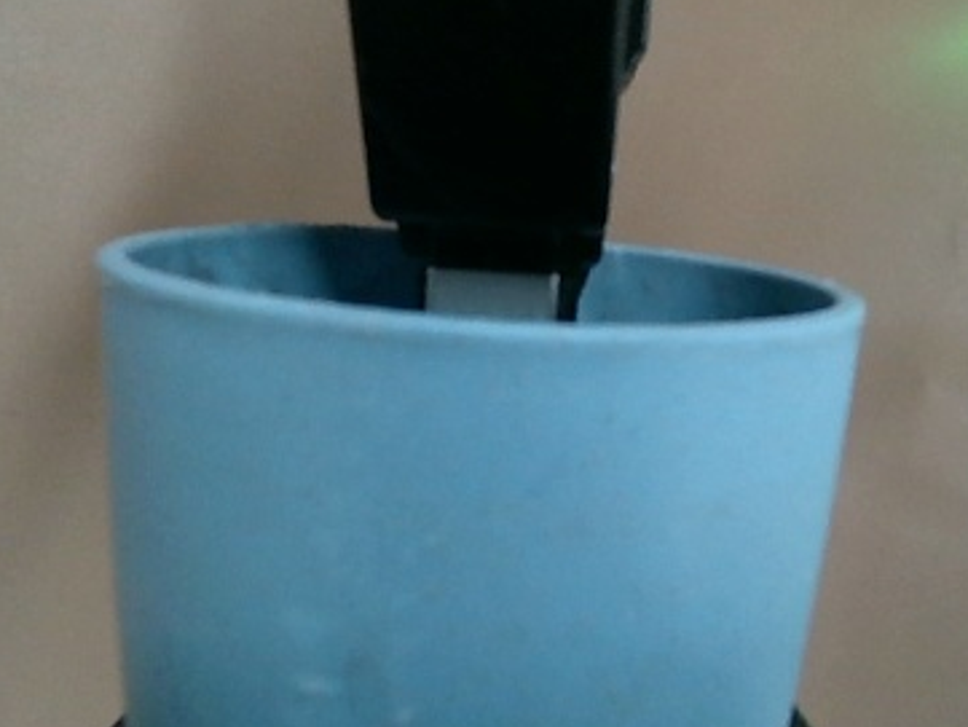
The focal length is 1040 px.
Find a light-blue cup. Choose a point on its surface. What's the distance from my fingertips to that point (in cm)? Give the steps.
Where the fingertips would meet: at (474, 715), depth ≈ 16.4 cm
Light-blue cup: at (467, 580), depth ≈ 8.6 cm
Ahead = object depth - fingertip depth = 8.6 - 16.4 = -7.8 cm
Right of the fingertips ≈ 0.4 cm
Down from the fingertips ≈ -4.1 cm
Distance = √(ahead² + right² + down²) = √((-7.8)² + 0.4² + (-4.1)²) = 8.8 cm
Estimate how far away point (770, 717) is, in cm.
10.5
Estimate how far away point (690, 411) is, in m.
0.09
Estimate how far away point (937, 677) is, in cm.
63.0
